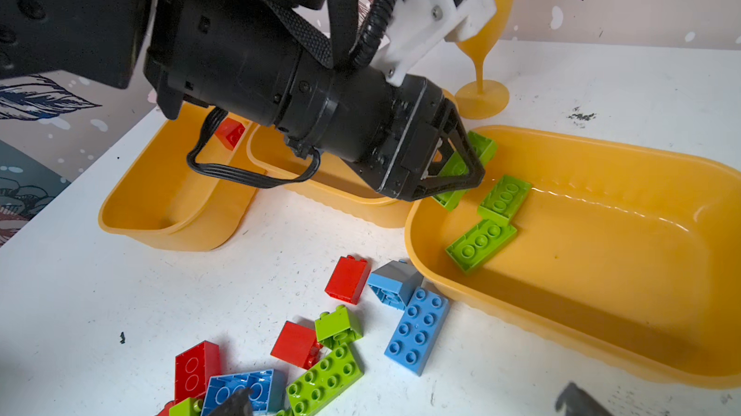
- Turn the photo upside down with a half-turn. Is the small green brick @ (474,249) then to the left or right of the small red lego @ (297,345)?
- Left
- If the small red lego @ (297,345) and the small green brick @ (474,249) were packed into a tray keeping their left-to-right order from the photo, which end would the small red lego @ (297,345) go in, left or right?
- Left
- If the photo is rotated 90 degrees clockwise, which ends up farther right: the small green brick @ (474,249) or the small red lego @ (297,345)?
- The small green brick
